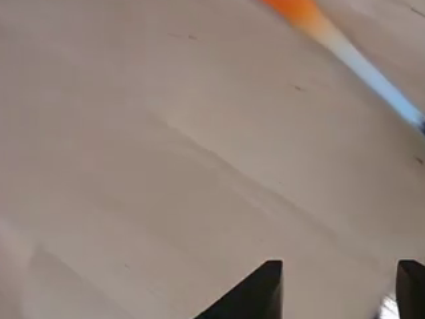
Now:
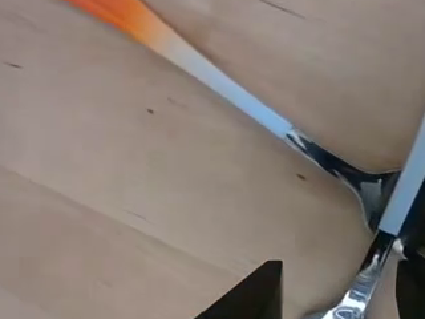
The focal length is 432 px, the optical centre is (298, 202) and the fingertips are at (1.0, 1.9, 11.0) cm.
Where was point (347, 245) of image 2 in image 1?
out of view
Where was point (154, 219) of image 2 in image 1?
[281, 181]
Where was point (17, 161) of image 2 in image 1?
[175, 117]
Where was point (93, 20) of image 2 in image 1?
[265, 8]
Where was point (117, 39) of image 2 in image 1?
[282, 26]
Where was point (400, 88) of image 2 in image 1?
out of view
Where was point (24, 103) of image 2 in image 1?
[193, 69]
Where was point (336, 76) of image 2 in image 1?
out of view
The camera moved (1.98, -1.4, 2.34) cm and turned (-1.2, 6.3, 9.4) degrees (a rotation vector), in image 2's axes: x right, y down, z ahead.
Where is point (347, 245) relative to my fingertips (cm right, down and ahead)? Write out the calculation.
Same point in image 1: out of view, so can't triangulate
Estimated depth ≈ 11.8 cm
Right of the camera = (x - centre x) * depth / focal length = (347 - 298) * 11.8 / 432 = 1.3 cm
Down from the camera = (y - centre y) * depth / focal length = (245 - 202) * 11.8 / 432 = 1.2 cm
Offset = (right, down, depth) - fingertips = (1.3, 1.2, 11.8) - (1.0, 1.9, 11.0) = (0.3, -0.7, 0.8) cm
Between the fingers? maybe
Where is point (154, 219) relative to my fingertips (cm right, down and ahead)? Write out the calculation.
Same point in image 1: (281, 181)
Lens distortion: small
Corrected for the turn = (281, 181) rotated by (1.2, -6.3, -9.4) degrees = (229, 179)
Disparity in x = 229 - 154 = 75 px
Pixels from centre = 229 - 298 = -69 px
Depth = (focal length * move right - pixels from centre * move ahead) / disparity = (432 * 1.98 - (-69) * 2.34) / 75 = (855.36 - (-161.46)) / 75 = 1016.82 / 75 = 13.6 cm
Right of the camera = (x - centre x) * depth / focal length = (154 - 298) * 13.6 / 432 = -4.5 cm
Down from the camera = (y - centre y) * depth / focal length = (219 - 202) * 13.6 / 432 = 0.5 cm
Offset = (right, down, depth) - fingertips = (-4.5, 0.5, 13.6) - (1.0, 1.9, 11.0) = (-5.5, -1.4, 2.6) cm
Between the fingers? no
